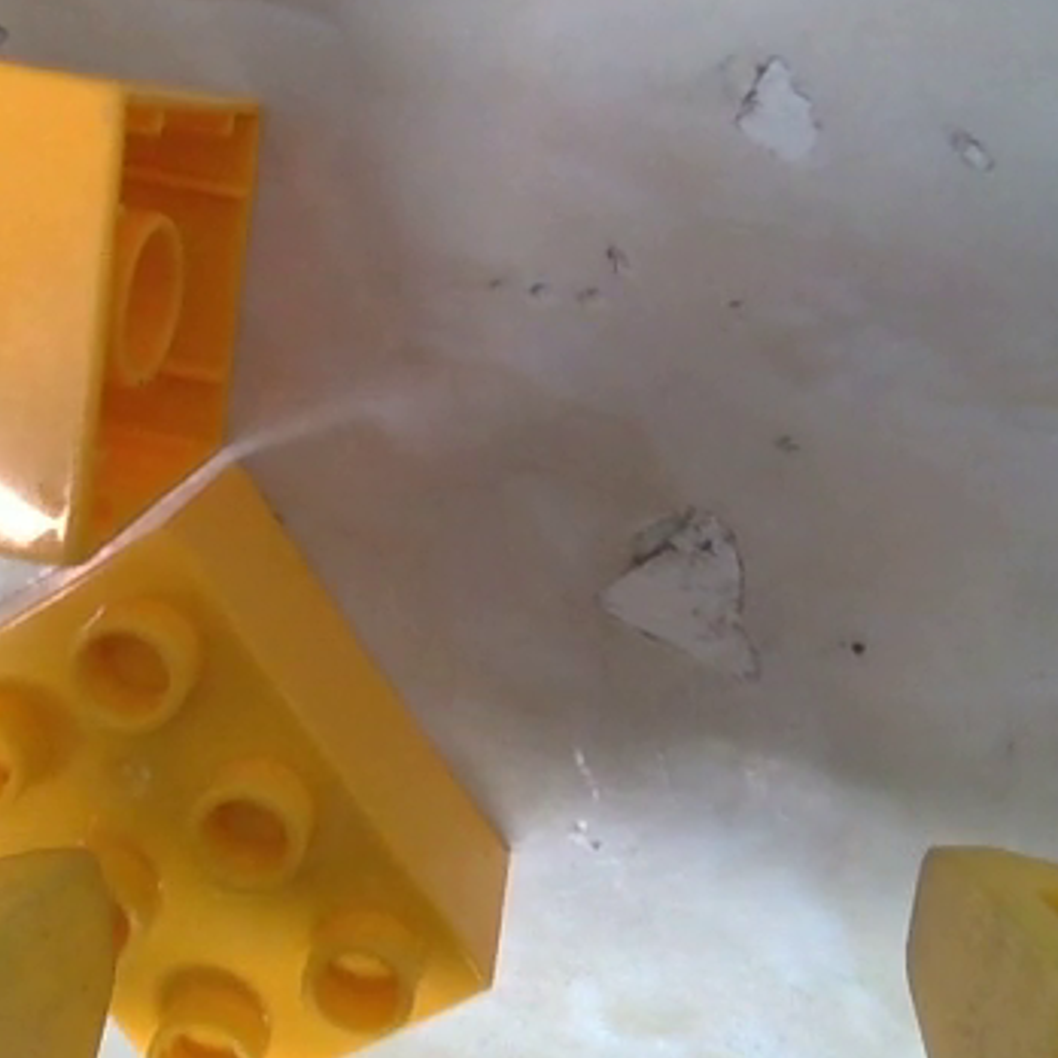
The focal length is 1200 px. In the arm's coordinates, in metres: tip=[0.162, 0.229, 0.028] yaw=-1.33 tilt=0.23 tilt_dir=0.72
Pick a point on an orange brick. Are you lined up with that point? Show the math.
Orange brick: at (214, 840)
Where the gripper would land: (532, 767)
Gap right in the picture ≈ -0.024 m
Gap up in the picture ≈ 0.004 m
Picture right, in the arm's axes = (cos(yaw), sin(yaw)) = (cos(-1.33), sin(-1.33)) = (0.238, -0.971)
Picture up, in the arm's axes = (-sin(yaw), cos(yaw)) = (0.971, 0.238)
Move = gap right × picture right + gap up × picture up = -0.024 × (0.238, -0.971) + 0.004 × (0.971, 0.238) = (-0.002, 0.024) m
Goal = tip + move = (0.162, 0.229) + (-0.002, 0.024) = (0.160, 0.253) m
Distance to move = √((-0.002)² + 0.024²) = 0.024 m
Lined up (within 0.02 m)? 0.024 ≥ 0.02, so no
